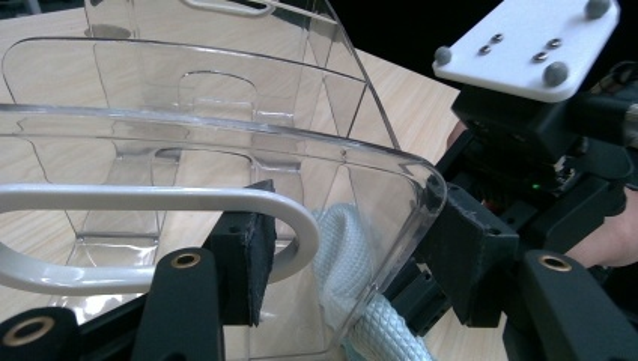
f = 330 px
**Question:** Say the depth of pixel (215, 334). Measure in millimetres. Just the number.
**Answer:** 49

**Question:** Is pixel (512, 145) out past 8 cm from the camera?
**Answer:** yes

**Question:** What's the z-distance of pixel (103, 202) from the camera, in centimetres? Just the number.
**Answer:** 7.5

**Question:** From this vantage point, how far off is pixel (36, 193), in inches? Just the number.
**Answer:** 2.9

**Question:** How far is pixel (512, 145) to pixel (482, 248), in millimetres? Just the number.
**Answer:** 86

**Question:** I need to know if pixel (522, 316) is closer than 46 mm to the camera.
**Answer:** no

